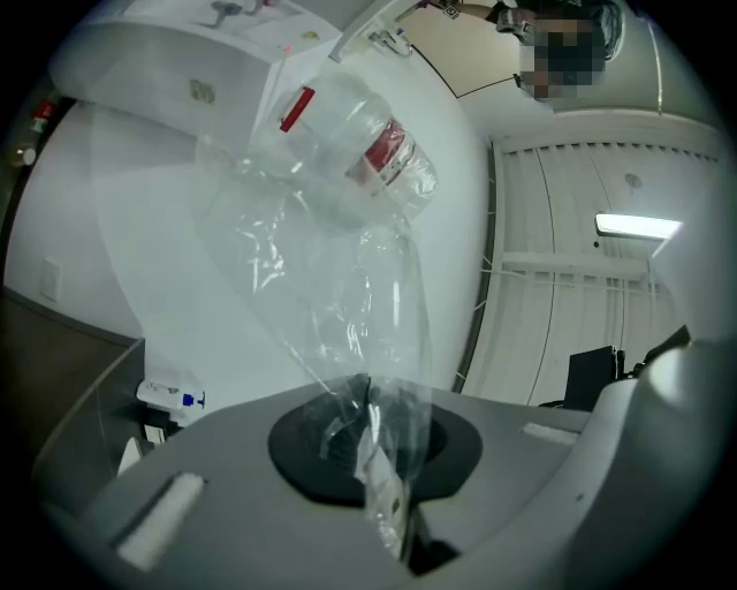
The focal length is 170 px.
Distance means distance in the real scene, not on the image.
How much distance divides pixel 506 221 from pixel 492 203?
0.293 m

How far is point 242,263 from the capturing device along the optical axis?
365 mm

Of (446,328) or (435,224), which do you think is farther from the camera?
(446,328)

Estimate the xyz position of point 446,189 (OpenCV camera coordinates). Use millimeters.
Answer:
(498, -685, 989)

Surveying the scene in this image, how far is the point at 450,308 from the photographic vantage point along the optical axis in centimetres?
115.7

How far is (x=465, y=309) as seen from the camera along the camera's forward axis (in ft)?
4.504

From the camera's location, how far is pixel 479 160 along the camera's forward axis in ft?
4.941

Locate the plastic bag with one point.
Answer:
(333, 288)

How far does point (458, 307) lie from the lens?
49.44 inches

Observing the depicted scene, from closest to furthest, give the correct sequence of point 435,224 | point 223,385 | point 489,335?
1. point 223,385
2. point 435,224
3. point 489,335

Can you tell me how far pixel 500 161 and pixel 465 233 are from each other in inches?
63.91

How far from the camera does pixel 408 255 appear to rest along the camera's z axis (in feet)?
2.555

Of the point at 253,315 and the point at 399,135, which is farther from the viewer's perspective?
the point at 253,315

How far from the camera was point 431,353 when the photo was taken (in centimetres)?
105.0

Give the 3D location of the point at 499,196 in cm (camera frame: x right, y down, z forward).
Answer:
(148.2, -112.1, 157.4)

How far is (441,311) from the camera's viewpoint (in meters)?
1.067

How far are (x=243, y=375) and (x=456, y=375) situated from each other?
1683 mm

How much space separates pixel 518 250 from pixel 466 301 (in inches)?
33.73
